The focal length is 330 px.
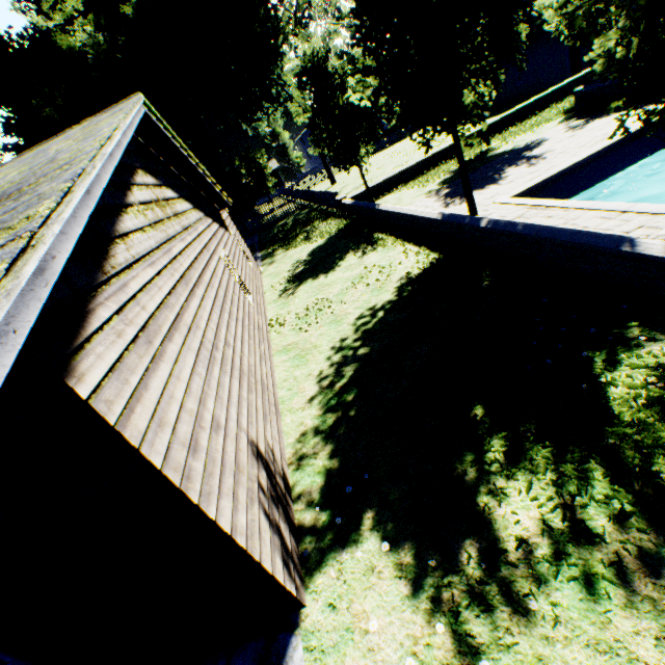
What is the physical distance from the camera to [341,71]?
15.1m

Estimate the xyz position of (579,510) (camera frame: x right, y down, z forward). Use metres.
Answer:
(2.30, 1.66, 3.10)

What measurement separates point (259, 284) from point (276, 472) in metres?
9.89

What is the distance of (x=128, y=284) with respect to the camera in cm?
331

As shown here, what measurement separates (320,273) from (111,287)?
31.9 ft

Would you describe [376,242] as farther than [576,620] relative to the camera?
Yes

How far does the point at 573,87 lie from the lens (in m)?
19.5

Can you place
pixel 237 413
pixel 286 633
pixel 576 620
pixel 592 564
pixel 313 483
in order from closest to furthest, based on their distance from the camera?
1. pixel 576 620
2. pixel 592 564
3. pixel 286 633
4. pixel 237 413
5. pixel 313 483

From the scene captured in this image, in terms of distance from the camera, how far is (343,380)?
20.8 ft

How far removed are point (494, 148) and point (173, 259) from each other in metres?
18.3

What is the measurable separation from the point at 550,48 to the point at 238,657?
36.4 metres

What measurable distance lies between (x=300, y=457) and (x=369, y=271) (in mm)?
6610

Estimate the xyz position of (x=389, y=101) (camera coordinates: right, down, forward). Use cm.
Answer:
(149, -609, 877)

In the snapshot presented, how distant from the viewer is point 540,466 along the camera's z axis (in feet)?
11.7

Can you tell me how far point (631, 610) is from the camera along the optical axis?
8.11ft

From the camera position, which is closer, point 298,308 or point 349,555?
point 349,555

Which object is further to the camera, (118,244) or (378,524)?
(378,524)

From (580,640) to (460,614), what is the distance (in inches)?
33.3

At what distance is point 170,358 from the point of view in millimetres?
3361

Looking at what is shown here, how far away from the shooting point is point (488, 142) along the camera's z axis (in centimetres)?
1783

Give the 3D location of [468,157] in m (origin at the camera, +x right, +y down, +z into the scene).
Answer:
(7.28, -9.40, 17.84)

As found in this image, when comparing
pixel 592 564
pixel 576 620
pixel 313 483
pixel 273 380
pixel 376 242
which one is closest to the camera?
pixel 576 620

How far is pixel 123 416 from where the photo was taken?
231cm
